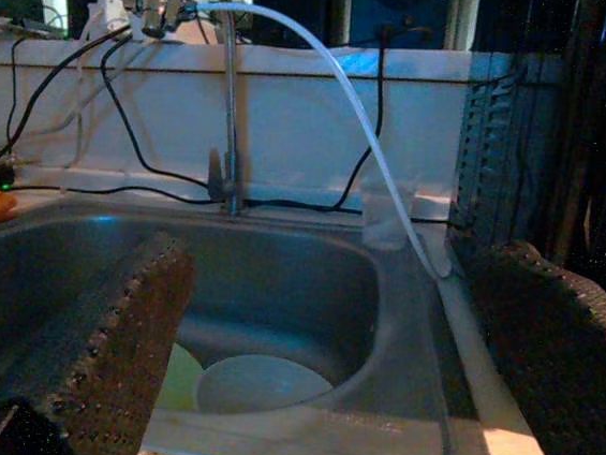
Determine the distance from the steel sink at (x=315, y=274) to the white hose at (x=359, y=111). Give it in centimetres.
28.6 cm
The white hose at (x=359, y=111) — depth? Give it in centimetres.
31.6 cm
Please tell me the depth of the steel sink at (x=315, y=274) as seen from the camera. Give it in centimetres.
56.0 cm
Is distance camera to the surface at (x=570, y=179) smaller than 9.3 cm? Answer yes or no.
No
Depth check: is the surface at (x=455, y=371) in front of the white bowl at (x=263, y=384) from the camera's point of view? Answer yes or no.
Yes
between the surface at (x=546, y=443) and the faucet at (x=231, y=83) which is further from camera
The faucet at (x=231, y=83)
